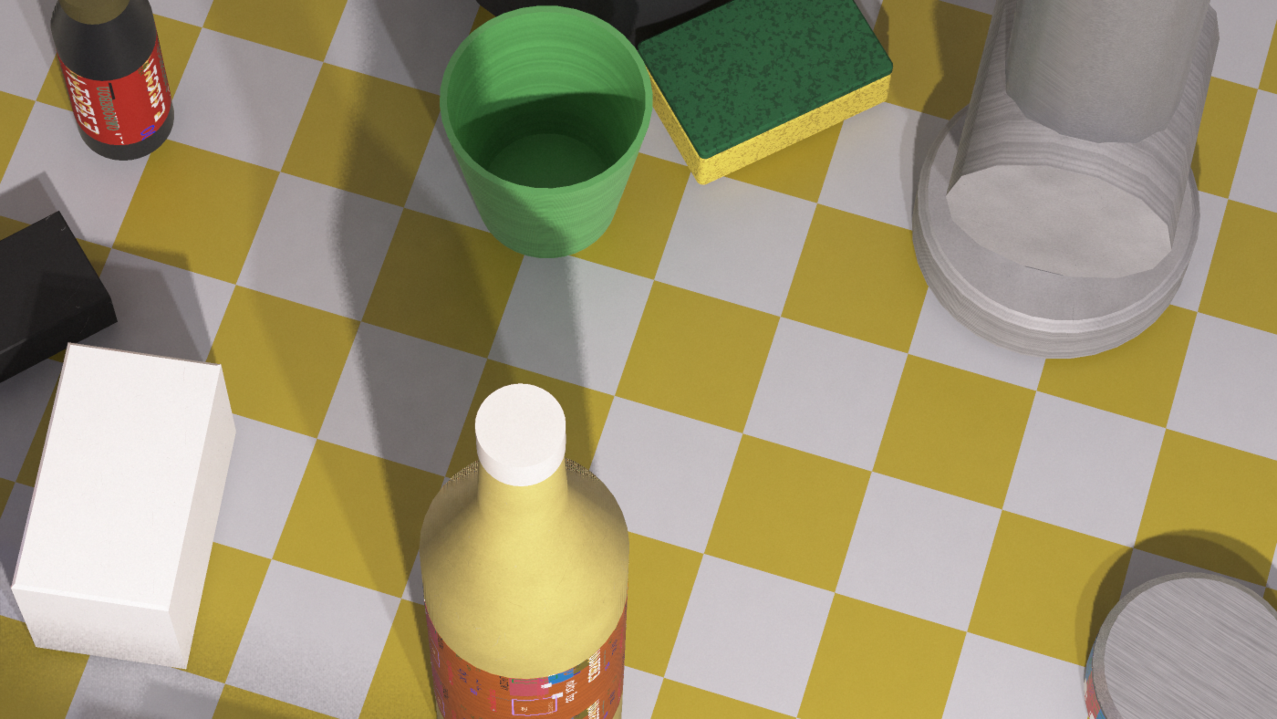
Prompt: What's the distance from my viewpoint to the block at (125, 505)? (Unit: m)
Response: In this image, the depth of the block at (125, 505) is roughly 1.40 m.

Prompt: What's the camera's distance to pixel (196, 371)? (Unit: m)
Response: Pixel (196, 371) has a depth from the camera of 1.43 m.

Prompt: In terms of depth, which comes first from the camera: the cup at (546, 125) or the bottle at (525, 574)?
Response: Of the cup at (546, 125) and the bottle at (525, 574), nearest the camera position is the bottle.

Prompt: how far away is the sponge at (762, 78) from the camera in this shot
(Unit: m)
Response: The sponge at (762, 78) sits 1.53 m from the camera.

